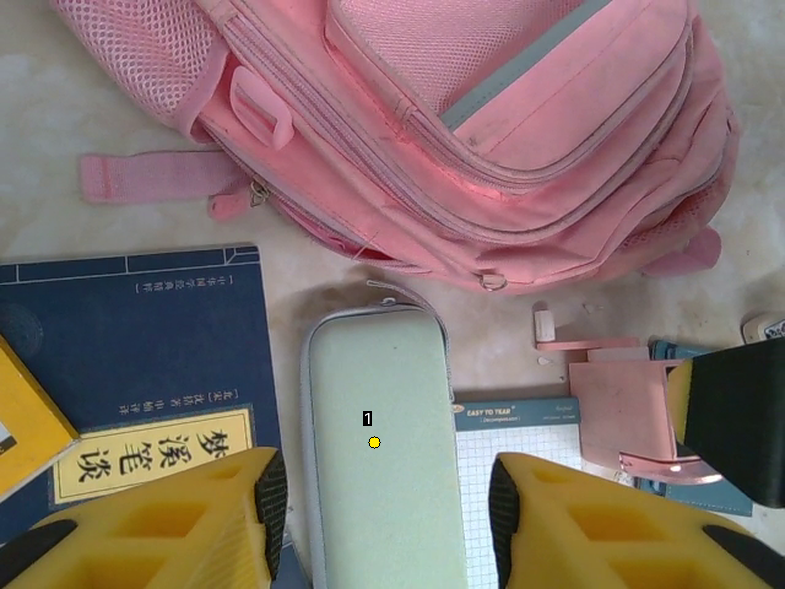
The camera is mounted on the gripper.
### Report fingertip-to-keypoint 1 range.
~14.3 cm

